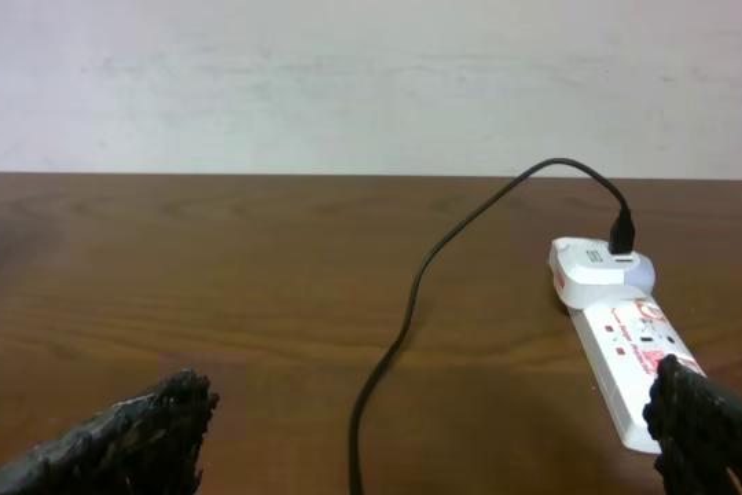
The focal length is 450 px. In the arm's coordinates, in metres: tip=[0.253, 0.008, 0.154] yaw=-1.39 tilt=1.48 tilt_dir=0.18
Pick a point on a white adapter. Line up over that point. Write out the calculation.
White adapter: pixel (603, 282)
Where the gripper would land: below the image
Gap right in the image ≈ 0.127 m
Gap up in the image ≈ 0.194 m
Image right, in the arm's axes = (cos(yaw), sin(yaw)) = (cos(-1.39), sin(-1.39)) = (0.180, -0.984)
Image up, in the arm's axes = (-sin(yaw), cos(yaw)) = (0.984, 0.180)
Move = gap right × image right + gap up × image up = 0.127 × (0.180, -0.984) + 0.194 × (0.984, 0.180) = (0.214, -0.090) m
New position = tip + move = (0.253, 0.008) + (0.214, -0.090) = (0.467, -0.082) m
Distance to move = √(0.214² + (-0.090)²) = 0.232 m
Already lined up (within 0.02 m)? 0.232 ≥ 0.02, so no
